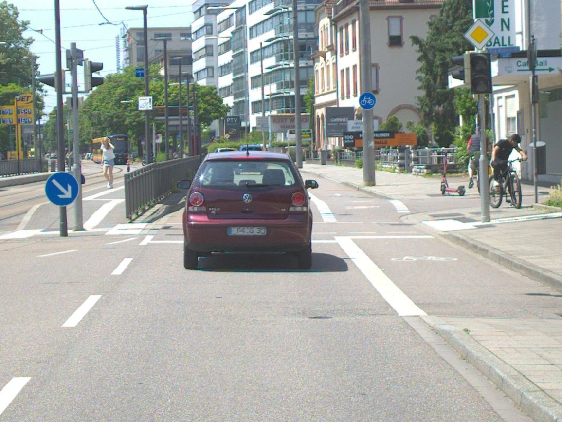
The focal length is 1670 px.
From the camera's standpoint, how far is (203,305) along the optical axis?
15501 mm

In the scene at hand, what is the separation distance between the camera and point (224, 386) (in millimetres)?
10385

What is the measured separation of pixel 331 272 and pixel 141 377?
29.2 ft

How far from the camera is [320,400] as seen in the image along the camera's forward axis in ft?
32.2

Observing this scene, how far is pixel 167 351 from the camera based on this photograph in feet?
39.4

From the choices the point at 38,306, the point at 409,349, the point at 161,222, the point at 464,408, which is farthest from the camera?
the point at 161,222

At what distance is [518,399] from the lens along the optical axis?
999 cm

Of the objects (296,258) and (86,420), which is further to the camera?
(296,258)

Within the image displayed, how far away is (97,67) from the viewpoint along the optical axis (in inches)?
1198

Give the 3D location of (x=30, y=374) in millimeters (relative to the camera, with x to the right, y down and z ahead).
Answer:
(-1623, 1049, 10792)

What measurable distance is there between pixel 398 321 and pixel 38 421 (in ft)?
18.6

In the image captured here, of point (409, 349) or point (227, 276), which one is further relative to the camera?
point (227, 276)

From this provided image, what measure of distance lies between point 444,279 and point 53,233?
11051 mm

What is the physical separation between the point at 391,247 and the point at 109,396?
14669 millimetres

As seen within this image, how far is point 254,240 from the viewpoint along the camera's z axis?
19.8 m

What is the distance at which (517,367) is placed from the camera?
10652 mm

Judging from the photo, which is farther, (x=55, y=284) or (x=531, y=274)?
(x=531, y=274)

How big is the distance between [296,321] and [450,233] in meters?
14.0

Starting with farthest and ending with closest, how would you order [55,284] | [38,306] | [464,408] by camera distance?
[55,284]
[38,306]
[464,408]

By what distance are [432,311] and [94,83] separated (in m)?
14.8

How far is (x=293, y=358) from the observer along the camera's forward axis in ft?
38.3

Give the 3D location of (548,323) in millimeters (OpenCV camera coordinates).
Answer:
(2191, 916, 13765)

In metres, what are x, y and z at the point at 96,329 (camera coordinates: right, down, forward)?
(-1.49, 0.94, 13.45)
